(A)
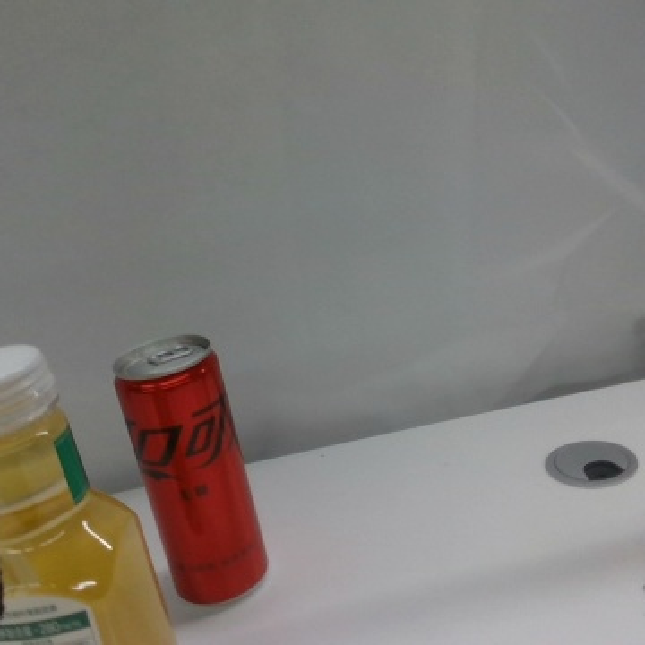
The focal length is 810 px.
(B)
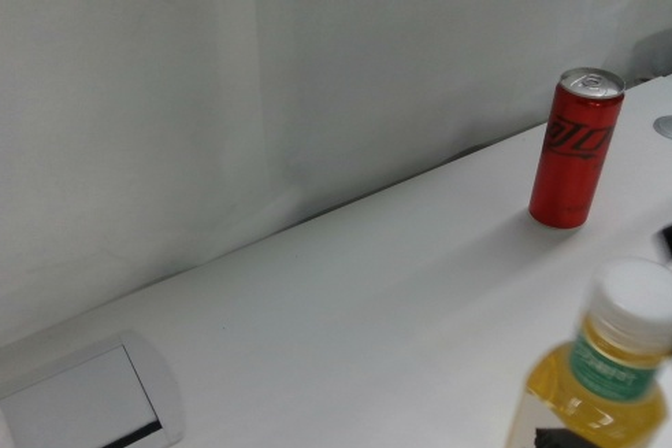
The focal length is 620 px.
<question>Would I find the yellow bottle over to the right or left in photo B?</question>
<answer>right</answer>
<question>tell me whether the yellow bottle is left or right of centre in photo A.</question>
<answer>left</answer>
